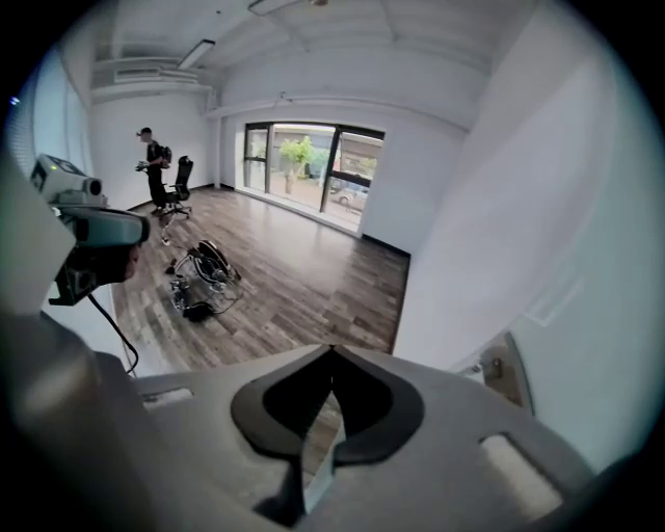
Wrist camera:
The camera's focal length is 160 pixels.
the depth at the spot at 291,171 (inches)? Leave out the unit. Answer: 122.4
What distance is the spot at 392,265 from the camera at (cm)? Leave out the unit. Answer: 230.9
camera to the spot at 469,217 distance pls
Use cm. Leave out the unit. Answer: 76.9
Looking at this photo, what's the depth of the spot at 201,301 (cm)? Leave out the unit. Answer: 107.9
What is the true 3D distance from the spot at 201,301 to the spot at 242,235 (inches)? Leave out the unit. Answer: 51.7
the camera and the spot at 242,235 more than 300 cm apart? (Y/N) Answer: N
